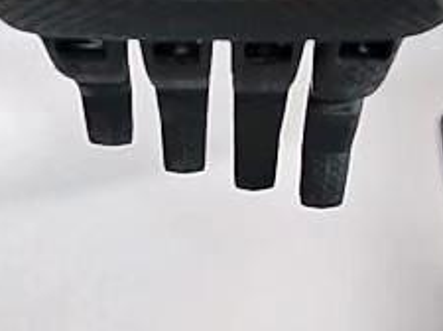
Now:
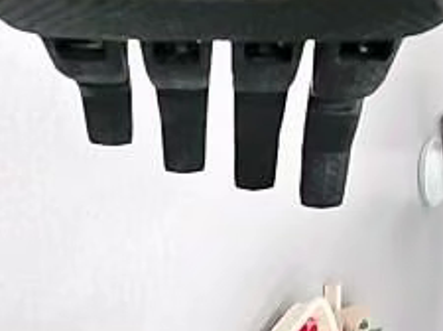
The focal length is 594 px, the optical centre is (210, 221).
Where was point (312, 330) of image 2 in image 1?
out of view
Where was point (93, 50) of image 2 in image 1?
on the gripper
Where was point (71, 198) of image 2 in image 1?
out of view
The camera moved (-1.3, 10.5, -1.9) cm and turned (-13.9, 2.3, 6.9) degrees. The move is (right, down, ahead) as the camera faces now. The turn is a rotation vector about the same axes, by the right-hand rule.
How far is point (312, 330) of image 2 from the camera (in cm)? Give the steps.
Same point in image 1: out of view, so can't triangulate
Estimated depth ≈ 116.5 cm
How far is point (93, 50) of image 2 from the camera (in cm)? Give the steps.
Same point in image 1: it moves with the camera, so can't triangulate
Estimated depth ≈ 11.8 cm
